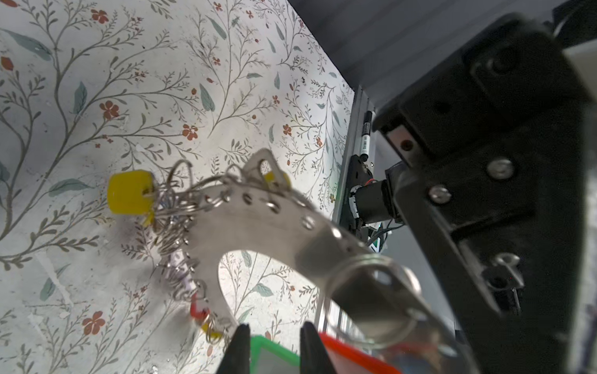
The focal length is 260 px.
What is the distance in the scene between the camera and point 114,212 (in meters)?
0.20

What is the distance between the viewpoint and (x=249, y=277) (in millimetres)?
288

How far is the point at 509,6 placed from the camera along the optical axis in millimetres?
494

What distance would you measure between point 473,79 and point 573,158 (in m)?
0.04

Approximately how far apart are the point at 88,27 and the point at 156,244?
0.639 ft

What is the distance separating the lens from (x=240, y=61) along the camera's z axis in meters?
0.36

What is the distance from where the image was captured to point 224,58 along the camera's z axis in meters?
0.34

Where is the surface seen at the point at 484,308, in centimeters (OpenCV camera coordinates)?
(5.0, 3.1, 7.8)

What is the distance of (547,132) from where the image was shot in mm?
91

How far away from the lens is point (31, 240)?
16.4 centimetres

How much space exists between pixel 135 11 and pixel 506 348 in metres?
0.36

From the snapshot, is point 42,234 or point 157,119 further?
point 157,119

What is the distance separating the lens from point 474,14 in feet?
1.68

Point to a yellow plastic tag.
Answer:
(129, 197)

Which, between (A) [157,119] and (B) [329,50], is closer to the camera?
(A) [157,119]

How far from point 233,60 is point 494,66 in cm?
32.6

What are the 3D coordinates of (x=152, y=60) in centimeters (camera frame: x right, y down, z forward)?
(-15.4, -12.3, 26.4)

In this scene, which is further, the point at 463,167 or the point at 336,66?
the point at 336,66

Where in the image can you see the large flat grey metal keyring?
[264, 220]
